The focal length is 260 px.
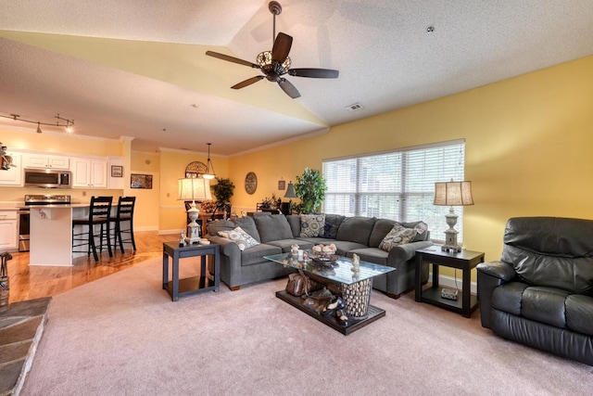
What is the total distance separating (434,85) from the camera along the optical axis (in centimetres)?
365

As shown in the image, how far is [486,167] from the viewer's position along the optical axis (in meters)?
3.43

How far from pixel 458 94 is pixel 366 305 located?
10.4 feet

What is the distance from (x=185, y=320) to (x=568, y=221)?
3823 mm

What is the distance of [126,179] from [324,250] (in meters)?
5.86

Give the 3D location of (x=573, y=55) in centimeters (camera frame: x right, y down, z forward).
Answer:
(294, -152, 278)

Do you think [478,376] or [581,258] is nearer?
[478,376]

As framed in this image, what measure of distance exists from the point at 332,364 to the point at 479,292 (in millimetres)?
1635

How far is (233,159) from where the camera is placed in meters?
9.16

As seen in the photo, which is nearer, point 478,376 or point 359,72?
point 478,376

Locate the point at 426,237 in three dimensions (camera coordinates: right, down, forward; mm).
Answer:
(1877, 574, 3771)

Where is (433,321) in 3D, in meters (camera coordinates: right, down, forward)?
(1.38, 1.24, 2.64)

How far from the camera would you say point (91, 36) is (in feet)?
9.68

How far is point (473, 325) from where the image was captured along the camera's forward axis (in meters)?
2.56

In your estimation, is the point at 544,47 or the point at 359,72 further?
the point at 359,72

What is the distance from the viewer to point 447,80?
349 cm

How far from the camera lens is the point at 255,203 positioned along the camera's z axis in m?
8.05

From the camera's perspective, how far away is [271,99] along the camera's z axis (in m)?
4.58

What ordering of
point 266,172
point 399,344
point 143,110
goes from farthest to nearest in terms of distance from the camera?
point 266,172 → point 143,110 → point 399,344

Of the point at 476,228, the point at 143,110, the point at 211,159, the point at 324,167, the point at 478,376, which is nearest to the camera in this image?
the point at 478,376

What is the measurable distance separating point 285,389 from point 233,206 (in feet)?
25.7

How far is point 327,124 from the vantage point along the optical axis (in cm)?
550

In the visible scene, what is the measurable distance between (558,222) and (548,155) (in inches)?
34.6
